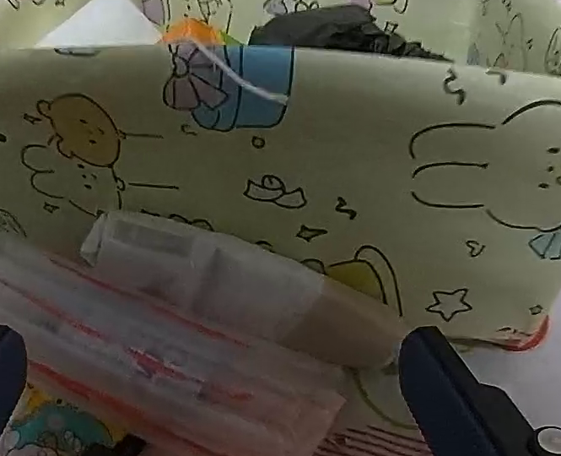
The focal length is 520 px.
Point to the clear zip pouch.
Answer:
(149, 356)

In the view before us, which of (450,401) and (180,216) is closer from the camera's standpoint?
(450,401)

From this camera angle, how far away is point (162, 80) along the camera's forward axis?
108mm

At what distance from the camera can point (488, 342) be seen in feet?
0.55

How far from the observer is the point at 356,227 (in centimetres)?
13.4

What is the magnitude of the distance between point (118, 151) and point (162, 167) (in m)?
0.01

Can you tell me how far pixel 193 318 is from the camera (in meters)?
0.13

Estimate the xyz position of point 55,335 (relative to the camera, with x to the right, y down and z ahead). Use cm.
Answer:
(-5.5, 2.7, 11.8)

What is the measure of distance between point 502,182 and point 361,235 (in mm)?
40

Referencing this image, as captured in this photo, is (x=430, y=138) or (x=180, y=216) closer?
(x=430, y=138)

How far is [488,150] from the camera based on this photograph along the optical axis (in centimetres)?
10.9

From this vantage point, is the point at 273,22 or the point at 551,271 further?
the point at 273,22

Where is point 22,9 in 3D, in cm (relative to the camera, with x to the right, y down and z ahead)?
(-9.4, -8.0, 16.2)

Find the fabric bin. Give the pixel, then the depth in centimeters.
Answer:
(267, 162), 12.3 centimeters

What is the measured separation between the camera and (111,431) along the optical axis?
0.12 m

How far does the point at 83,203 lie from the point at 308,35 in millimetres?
85

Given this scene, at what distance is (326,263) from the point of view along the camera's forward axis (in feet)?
0.48

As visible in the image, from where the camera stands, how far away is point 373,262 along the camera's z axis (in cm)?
14.3

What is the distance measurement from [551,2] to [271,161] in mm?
106
